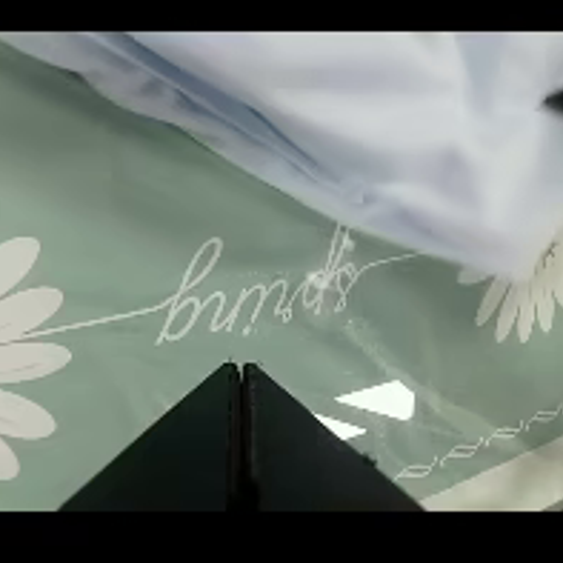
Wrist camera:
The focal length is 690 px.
- pixel (95, 95) range from camera: 22.1 cm
- pixel (550, 190) distance to camera: 36.5 cm
- sensor-to-pixel (341, 264) distance: 29.6 cm
- closer one (pixel (455, 261), pixel (144, 310)): pixel (144, 310)
